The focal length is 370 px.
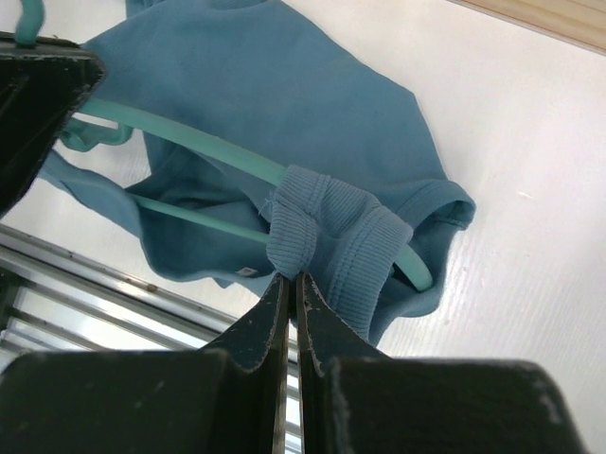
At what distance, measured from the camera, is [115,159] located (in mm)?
321

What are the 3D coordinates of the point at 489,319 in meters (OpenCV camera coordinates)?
(0.149, 0.071, 0.294)

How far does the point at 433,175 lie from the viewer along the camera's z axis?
280 mm

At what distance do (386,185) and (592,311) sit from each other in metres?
0.19

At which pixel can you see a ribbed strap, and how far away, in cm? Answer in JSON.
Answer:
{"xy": [331, 228], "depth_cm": 15.9}

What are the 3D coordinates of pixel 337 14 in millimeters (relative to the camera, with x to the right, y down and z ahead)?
(28, -175, 298)

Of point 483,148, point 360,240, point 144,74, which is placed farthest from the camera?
point 483,148

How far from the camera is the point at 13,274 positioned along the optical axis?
13.03 inches

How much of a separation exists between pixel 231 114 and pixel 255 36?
62 mm

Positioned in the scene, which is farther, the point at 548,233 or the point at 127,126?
the point at 548,233

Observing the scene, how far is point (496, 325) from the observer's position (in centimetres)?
29.4

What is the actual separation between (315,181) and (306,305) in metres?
0.07

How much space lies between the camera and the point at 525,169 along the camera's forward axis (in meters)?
0.29

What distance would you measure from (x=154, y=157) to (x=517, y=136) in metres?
0.29

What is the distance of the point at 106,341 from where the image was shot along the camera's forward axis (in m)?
0.33

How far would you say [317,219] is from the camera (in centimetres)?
15.9

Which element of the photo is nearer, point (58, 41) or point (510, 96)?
point (58, 41)

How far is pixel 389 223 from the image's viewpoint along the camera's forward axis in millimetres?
156
